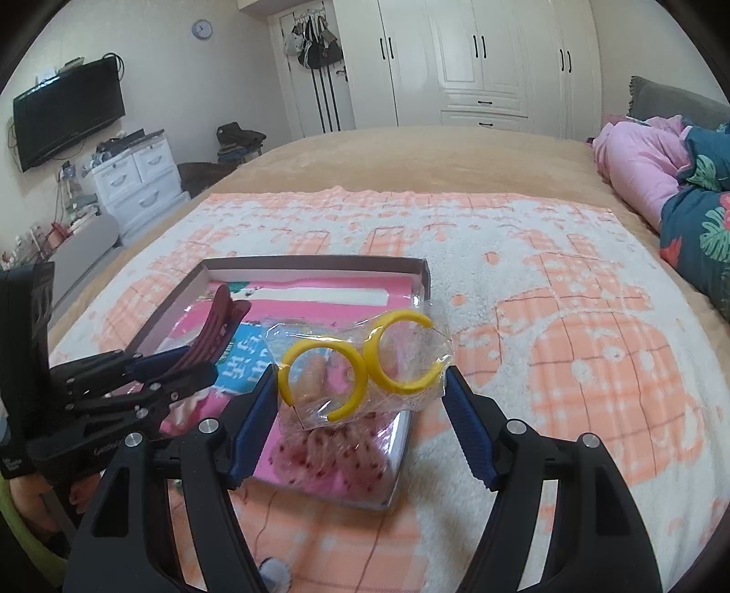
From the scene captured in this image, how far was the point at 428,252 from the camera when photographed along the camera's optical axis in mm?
335

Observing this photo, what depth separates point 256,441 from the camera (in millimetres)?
78

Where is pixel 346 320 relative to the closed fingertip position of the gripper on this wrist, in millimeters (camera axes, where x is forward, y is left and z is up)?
(144, 17, 16)

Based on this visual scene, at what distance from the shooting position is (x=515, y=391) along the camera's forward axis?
0.185 metres

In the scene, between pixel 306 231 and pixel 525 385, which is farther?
pixel 306 231

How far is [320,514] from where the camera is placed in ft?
0.467

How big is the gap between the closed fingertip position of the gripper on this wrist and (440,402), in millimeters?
95

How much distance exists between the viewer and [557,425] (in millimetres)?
154

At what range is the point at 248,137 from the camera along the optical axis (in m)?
1.923

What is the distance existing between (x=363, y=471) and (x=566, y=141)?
171.0 cm

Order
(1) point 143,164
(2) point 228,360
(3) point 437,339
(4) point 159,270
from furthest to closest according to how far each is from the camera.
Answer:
(1) point 143,164 → (4) point 159,270 → (2) point 228,360 → (3) point 437,339

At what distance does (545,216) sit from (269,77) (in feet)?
10.901

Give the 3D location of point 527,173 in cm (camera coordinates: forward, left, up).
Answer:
(57.8, -42.6, 32.7)

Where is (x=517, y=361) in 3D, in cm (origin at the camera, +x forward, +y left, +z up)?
(20.4, -12.9, -5.1)

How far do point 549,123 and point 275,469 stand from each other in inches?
110.75

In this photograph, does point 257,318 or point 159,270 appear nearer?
point 257,318

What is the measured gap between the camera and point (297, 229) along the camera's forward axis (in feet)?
1.467

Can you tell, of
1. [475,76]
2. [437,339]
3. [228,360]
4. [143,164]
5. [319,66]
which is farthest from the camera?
[319,66]

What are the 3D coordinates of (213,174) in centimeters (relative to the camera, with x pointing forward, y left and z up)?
(145.7, 93.1, 78.7)

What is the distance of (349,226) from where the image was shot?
0.417 meters

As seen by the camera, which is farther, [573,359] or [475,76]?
[475,76]

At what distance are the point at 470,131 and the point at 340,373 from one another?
1387 mm

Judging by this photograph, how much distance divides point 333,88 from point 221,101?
1238 millimetres

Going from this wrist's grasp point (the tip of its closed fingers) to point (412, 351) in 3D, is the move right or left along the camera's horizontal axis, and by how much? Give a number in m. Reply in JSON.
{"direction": "right", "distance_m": 0.020}

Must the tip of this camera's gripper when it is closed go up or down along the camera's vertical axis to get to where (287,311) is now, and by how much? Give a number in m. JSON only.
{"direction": "up", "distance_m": 0.024}

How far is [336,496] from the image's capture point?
0.125m

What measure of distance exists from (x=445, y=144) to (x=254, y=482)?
1058 mm
